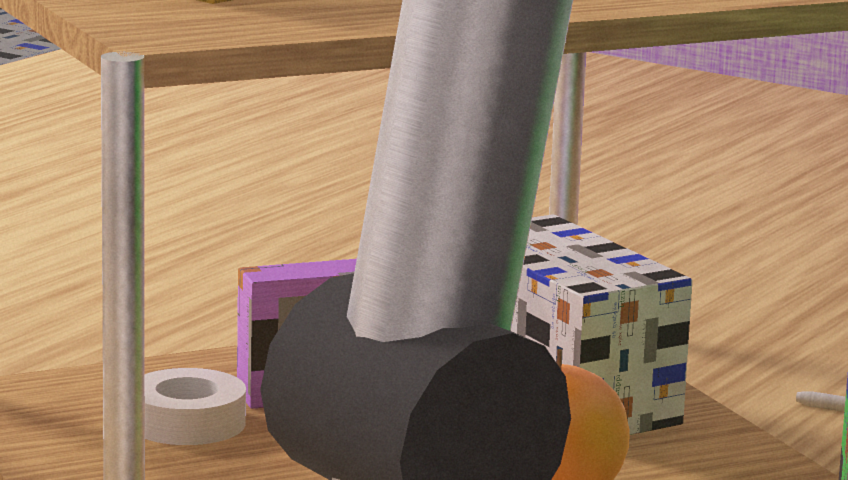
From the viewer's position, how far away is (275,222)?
1.675 metres

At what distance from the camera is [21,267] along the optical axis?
5.141 ft

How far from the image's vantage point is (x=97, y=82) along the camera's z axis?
202.6 cm

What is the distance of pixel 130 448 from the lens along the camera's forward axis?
1.038 m

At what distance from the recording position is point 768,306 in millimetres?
1540

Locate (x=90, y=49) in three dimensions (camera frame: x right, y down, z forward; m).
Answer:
(-0.135, -0.077, 1.032)

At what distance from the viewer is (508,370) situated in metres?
0.862

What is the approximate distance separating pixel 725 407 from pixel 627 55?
86.5 centimetres

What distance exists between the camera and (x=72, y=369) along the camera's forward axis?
1359mm

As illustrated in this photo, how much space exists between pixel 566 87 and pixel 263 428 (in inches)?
11.41

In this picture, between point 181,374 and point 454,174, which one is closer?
point 454,174

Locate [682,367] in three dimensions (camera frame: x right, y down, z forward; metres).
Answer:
(0.132, 0.065, 1.298)

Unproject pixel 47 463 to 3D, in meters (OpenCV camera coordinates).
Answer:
(-0.182, 0.108, 1.233)

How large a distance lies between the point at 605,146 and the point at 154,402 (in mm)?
695

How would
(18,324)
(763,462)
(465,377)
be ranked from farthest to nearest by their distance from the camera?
1. (18,324)
2. (763,462)
3. (465,377)

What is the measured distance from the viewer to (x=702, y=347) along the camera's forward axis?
1.465 m

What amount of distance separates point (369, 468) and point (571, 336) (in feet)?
1.367

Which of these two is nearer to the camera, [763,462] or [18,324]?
[763,462]

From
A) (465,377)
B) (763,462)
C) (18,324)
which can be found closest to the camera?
(465,377)

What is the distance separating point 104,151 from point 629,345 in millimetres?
366

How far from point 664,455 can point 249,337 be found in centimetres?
21.9

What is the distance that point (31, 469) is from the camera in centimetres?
122.5
